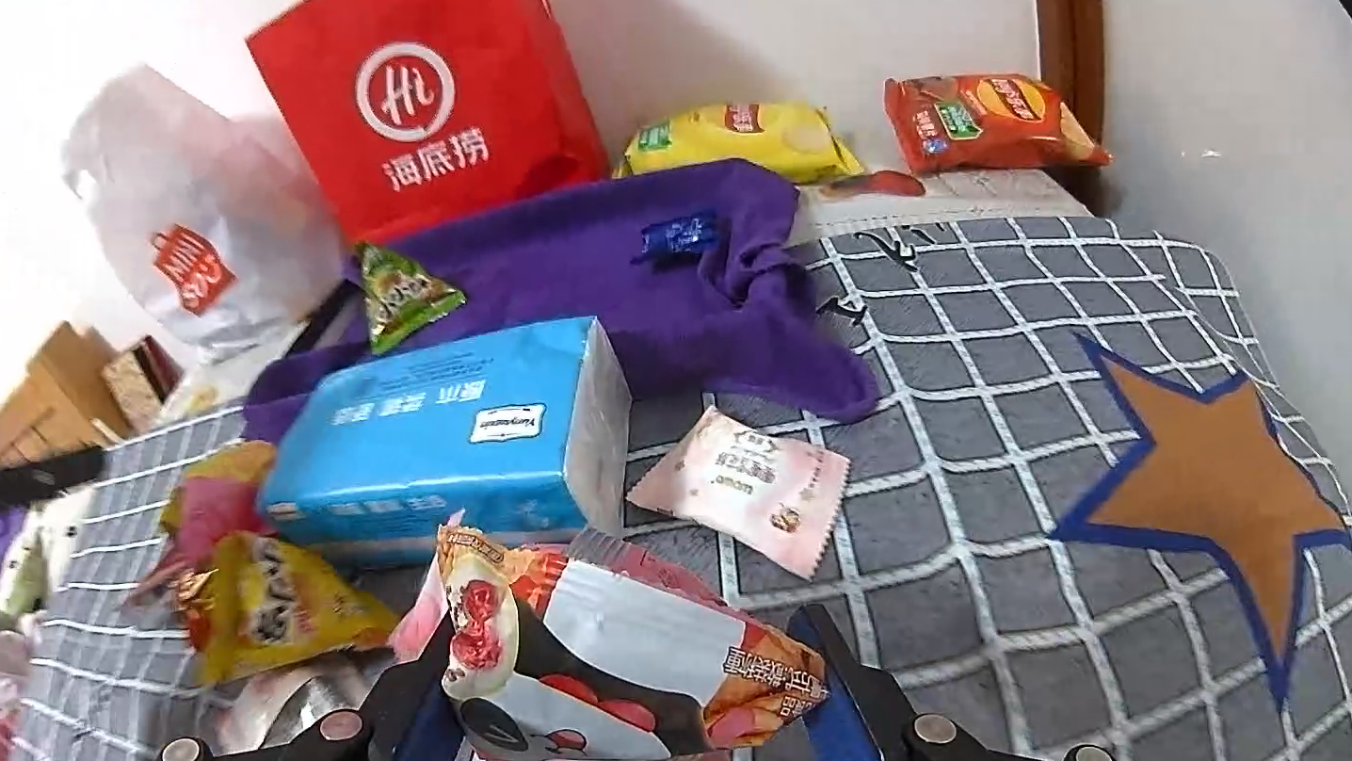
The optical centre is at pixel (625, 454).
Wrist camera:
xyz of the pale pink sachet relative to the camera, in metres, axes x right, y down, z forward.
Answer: (0.037, 0.007, 0.208)
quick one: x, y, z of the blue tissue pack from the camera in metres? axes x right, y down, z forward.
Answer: (-0.069, -0.010, 0.203)
